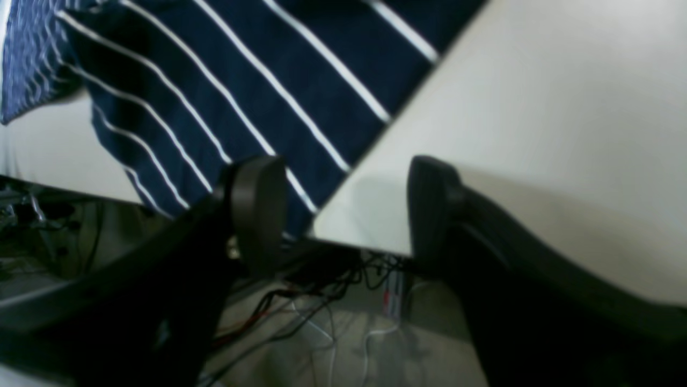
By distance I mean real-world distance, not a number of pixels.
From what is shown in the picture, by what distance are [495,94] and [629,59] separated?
0.109ft

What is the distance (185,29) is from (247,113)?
0.062 metres

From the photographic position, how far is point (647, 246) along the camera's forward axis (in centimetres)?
8.4

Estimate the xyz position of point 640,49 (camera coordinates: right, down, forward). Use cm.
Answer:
(7.9, -3.9, 7.7)

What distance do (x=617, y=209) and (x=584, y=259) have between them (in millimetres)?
18

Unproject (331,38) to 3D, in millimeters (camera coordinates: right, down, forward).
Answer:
(-5, -63, 120)

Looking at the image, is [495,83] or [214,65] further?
[214,65]

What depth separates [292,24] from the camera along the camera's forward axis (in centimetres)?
12.8

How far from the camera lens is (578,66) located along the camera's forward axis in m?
0.084

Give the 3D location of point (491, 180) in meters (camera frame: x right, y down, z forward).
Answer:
(0.051, -0.004, 0.101)

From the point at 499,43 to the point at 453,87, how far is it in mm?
18

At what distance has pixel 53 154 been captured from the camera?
294mm

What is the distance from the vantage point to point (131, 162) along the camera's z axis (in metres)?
0.211

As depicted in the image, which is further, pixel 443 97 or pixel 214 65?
pixel 214 65

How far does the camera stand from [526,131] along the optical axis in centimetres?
9.3

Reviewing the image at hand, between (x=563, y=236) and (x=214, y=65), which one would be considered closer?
(x=563, y=236)

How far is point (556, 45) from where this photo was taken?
8.6cm

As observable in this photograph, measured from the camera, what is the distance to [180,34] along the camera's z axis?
0.531 feet

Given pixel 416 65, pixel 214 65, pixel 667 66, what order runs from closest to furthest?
1. pixel 667 66
2. pixel 416 65
3. pixel 214 65

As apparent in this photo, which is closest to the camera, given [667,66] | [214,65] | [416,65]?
[667,66]

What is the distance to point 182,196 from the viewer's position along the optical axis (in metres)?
0.191

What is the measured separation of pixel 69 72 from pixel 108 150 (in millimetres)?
74
